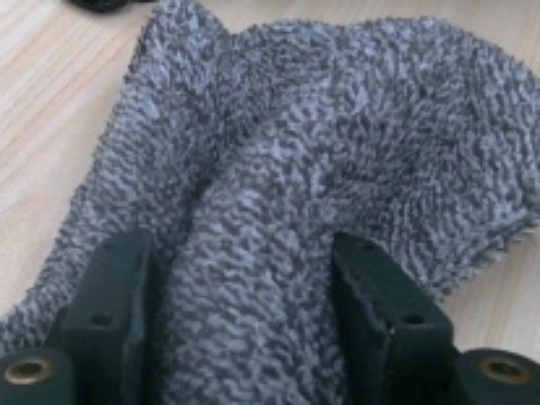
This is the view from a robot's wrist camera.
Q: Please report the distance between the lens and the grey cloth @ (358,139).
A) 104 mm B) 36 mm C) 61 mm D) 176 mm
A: A)
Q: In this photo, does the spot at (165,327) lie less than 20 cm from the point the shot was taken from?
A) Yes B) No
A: A)
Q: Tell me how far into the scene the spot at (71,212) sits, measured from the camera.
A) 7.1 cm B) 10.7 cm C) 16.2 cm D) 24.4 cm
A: B)
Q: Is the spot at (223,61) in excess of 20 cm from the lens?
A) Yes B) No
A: B)
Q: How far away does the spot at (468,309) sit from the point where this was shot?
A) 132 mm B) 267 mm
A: A)
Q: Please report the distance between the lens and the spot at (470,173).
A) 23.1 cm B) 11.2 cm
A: B)
